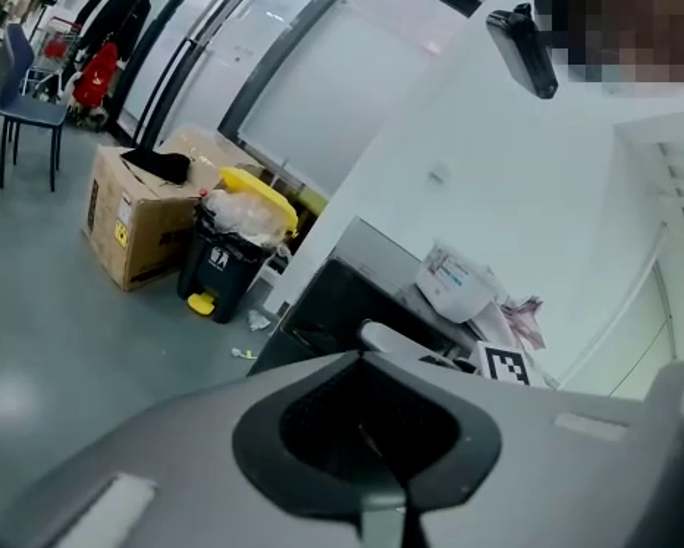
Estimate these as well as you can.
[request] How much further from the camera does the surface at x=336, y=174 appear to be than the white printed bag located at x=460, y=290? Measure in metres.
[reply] about 1.043m
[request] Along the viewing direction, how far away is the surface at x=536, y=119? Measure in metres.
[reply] about 0.769m
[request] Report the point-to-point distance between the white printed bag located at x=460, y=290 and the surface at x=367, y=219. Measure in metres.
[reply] about 0.854m
